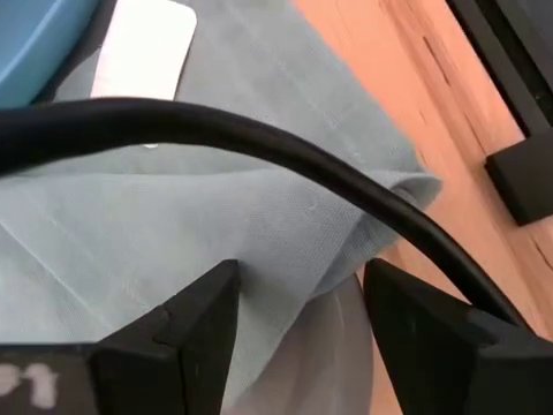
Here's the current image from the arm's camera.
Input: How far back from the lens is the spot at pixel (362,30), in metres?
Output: 0.144 m.
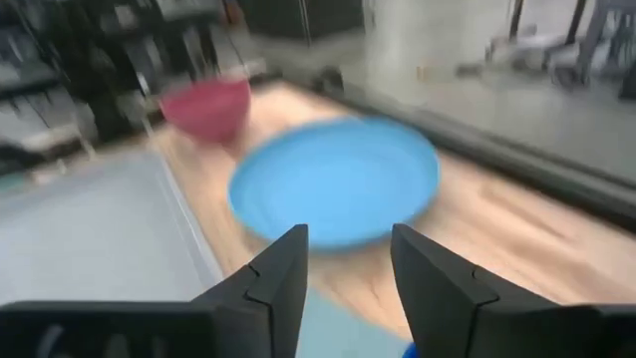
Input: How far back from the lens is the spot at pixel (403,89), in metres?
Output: 2.864 m.
